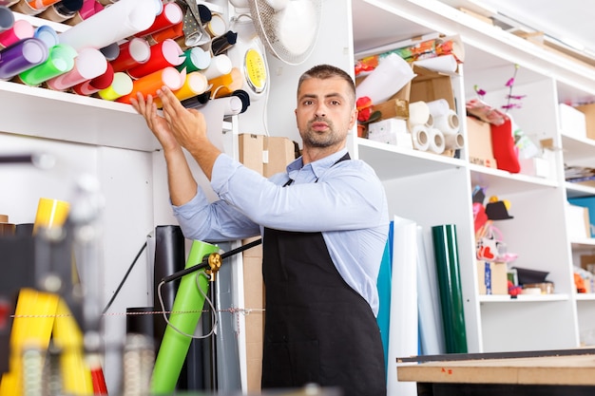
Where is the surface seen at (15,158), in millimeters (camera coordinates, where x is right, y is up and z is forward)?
(-310, 44, 821)

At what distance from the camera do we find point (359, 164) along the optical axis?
82.8 inches

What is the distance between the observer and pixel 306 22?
2.24 metres

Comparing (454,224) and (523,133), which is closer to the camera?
(454,224)

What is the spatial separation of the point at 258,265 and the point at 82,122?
637 mm

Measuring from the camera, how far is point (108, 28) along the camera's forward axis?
1732mm

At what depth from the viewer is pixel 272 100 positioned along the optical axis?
2.61 meters

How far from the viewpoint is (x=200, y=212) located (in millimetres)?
2088

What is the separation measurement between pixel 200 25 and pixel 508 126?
184 cm

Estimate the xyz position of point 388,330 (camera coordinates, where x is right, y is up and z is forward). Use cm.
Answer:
(31, -46, 257)

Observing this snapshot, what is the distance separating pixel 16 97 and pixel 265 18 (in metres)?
0.75

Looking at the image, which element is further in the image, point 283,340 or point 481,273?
point 481,273

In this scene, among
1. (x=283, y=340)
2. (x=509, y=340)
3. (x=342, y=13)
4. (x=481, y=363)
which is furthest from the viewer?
(x=509, y=340)

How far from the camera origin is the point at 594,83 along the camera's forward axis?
155 inches

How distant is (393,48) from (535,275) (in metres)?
1.31

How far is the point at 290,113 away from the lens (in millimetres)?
2545

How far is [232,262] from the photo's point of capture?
213 cm

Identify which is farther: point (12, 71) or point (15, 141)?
point (15, 141)

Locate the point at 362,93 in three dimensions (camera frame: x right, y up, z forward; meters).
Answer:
(0.24, 0.39, 2.78)

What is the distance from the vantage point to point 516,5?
11.3 feet

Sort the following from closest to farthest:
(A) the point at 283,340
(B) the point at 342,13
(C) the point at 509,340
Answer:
1. (A) the point at 283,340
2. (B) the point at 342,13
3. (C) the point at 509,340

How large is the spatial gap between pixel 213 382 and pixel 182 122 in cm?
70

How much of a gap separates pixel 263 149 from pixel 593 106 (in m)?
2.52
